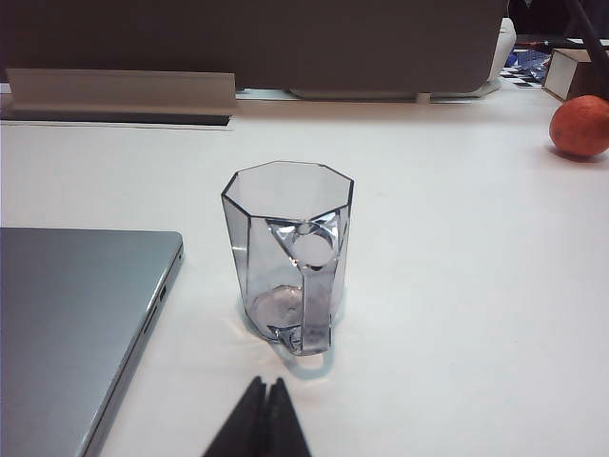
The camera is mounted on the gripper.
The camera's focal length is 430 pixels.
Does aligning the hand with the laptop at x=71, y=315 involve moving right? no
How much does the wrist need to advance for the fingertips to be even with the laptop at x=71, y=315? 14.6 cm from the fingertips.
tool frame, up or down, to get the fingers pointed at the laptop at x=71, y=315 Move down.
